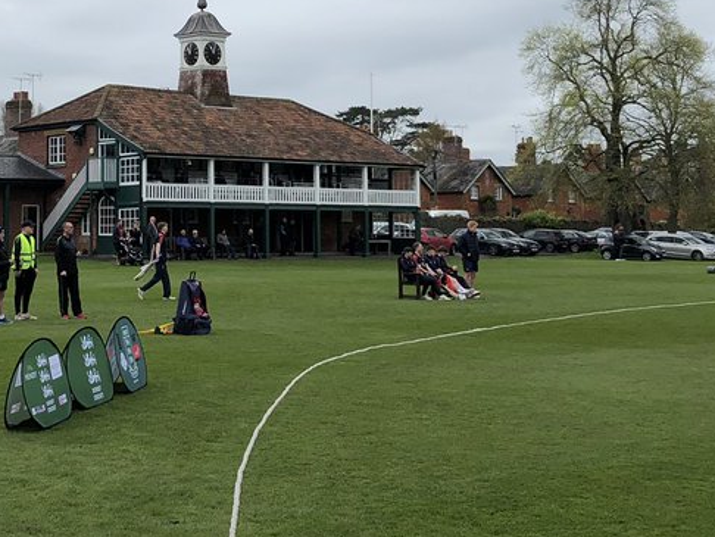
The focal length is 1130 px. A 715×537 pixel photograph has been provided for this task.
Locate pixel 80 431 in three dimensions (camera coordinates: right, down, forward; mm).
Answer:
(-2337, 1370, 9514)

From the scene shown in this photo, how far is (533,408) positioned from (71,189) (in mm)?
41897

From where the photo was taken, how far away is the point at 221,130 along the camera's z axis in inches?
2135

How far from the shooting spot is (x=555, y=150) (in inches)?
2547

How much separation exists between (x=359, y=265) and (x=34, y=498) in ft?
129

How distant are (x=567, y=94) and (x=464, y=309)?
4486 centimetres

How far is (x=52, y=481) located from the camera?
25.4ft

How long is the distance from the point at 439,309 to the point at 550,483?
14.1 m

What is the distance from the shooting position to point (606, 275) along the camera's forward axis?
122ft

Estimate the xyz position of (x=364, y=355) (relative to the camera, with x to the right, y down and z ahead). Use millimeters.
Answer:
(53, 1077, 14678)

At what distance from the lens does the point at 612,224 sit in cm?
7505

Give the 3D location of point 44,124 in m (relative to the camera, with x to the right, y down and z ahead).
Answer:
(-15.03, -6.87, 52.77)

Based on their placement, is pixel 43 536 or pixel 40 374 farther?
pixel 40 374

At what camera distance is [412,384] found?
12281mm

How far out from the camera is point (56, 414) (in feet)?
31.7

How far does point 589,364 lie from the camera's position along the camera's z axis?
14157mm

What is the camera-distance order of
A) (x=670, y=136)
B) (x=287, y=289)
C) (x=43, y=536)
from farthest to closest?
(x=670, y=136), (x=287, y=289), (x=43, y=536)

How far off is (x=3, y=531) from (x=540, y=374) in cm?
784

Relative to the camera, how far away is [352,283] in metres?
31.5

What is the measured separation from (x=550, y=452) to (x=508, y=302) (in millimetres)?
15418

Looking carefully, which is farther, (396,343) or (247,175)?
(247,175)

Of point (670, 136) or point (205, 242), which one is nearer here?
point (205, 242)

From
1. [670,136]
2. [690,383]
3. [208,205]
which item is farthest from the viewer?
[670,136]
